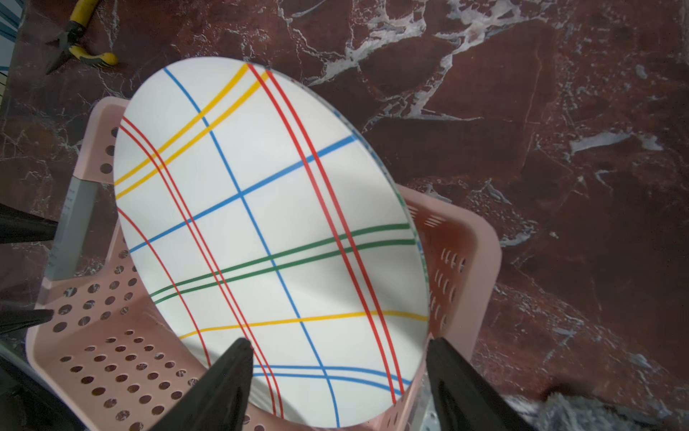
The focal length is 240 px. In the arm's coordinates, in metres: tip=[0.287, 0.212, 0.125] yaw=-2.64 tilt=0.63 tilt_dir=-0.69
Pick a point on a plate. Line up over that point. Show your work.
Plate: pixel (268, 224)
Spot straight below the gripper: (356, 324)
Gap right in the picture ≈ -0.047 m
Gap up in the picture ≈ 0.049 m
Picture right, in the arm's axes = (cos(yaw), sin(yaw)) = (cos(-2.64), sin(-2.64)) = (-0.877, -0.481)
Picture up, in the arm's axes = (-sin(yaw), cos(yaw)) = (0.481, -0.877)
Move = gap right × picture right + gap up × picture up = -0.047 × (-0.877, -0.481) + 0.049 × (0.481, -0.877) = (0.065, -0.020) m
New position = tip + move = (0.287, 0.212) + (0.065, -0.020) = (0.352, 0.192) m
Length of the move = √(0.065² + (-0.020)²) = 0.068 m
Lined up to begin with (within 0.02 m)? 0.068 ≥ 0.02, so no
